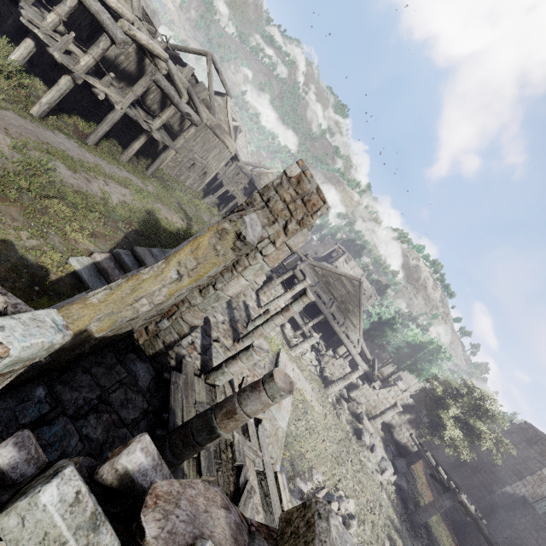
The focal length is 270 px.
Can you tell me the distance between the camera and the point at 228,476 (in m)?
6.35

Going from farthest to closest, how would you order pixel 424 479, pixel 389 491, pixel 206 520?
pixel 424 479
pixel 389 491
pixel 206 520

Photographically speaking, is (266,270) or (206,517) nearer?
(206,517)

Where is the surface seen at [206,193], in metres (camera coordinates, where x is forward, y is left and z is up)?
(30.12, 7.30, 8.80)

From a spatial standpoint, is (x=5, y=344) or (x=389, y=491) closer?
(x=5, y=344)

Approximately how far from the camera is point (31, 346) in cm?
198

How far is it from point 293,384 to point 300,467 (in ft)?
27.7

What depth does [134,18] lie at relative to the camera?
12992 millimetres

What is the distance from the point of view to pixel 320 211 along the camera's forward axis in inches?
240

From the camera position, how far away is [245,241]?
5.47 metres

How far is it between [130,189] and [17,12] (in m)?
7.65

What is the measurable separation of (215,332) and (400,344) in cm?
2812

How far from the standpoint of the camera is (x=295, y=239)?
21.4 ft

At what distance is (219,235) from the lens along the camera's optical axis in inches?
215

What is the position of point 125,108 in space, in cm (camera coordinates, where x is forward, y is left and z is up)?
(1331, 718, 801)

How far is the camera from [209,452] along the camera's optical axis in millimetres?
6227

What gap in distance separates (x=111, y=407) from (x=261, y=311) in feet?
43.8

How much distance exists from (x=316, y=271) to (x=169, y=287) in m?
21.1

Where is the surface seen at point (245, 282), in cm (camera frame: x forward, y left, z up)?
(691, 70, -25)

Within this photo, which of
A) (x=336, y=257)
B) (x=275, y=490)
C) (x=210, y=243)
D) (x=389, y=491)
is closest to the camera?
(x=210, y=243)

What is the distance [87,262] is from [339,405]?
16.8m

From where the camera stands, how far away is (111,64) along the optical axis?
1340cm
